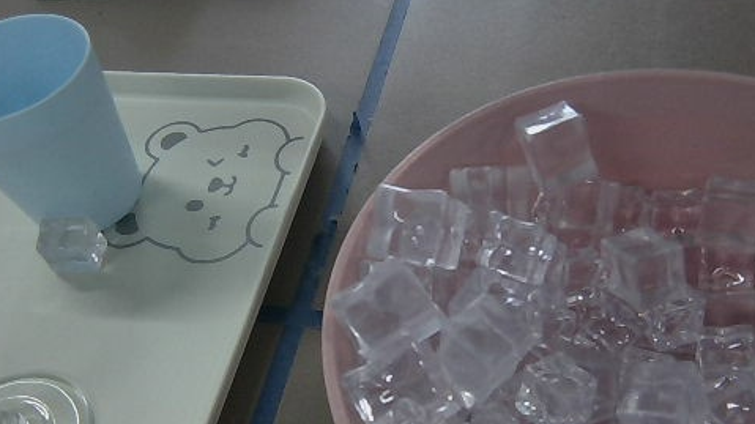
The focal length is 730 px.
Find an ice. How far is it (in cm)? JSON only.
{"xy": [70, 241], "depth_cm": 36.3}
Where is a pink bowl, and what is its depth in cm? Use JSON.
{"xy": [669, 130], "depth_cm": 27.7}
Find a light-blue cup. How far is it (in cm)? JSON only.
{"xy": [18, 92], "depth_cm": 35.5}
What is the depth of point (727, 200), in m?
0.269
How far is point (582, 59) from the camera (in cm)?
41.9
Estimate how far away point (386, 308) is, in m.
0.221
